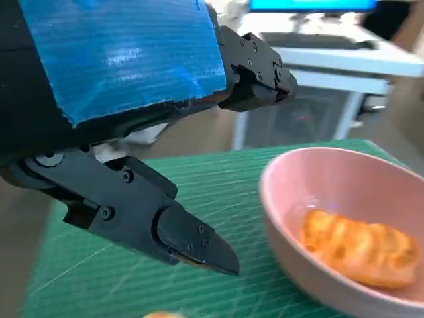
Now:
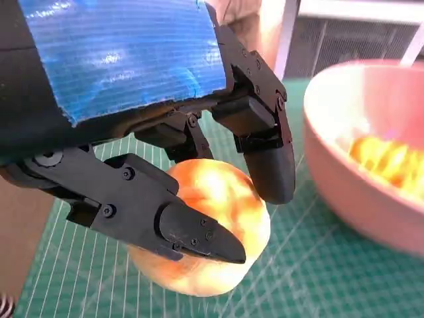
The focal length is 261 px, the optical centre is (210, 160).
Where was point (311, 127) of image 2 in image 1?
[268, 214]
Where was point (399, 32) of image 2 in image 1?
[334, 95]
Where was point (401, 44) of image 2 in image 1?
[337, 105]
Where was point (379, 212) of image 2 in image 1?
[328, 287]
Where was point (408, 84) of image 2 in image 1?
[341, 162]
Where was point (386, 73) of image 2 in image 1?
[324, 154]
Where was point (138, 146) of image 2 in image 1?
hidden
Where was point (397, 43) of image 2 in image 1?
[334, 103]
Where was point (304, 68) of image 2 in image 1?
[260, 123]
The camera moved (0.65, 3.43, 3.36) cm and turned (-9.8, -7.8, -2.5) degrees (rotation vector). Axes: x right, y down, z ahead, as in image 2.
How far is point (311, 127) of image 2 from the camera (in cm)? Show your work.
In image 1: (268, 214)
Lens distortion: small
Without the rotation = (268, 214) rotated by (9.8, 7.8, 2.5) degrees = (304, 173)
Parallax in y = 173 − 127 = 46 px
Pixels from centre = 173 − 160 = 13 px
Depth = (focal length × move down − pixels from centre × move ahead) ÷ parallax = (261 × 3.43 − 13 × 3.36) ÷ 46 = (895.23 − 43.68) ÷ 46 = 851.55 ÷ 46 = 18.5 cm
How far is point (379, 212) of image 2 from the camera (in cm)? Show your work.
In image 1: (328, 287)
Lens distortion: small
Without the rotation = (328, 287) rotated by (9.8, 7.8, 2.5) degrees = (359, 248)
Parallax in y = 248 − 212 = 36 px
Pixels from centre = 248 − 160 = 88 px
Depth = (focal length × move down − pixels from centre × move ahead) ÷ parallax = (261 × 3.43 − 88 × 3.36) ÷ 36 = (895.23 − 295.68) ÷ 36 = 599.55 ÷ 36 = 16.7 cm
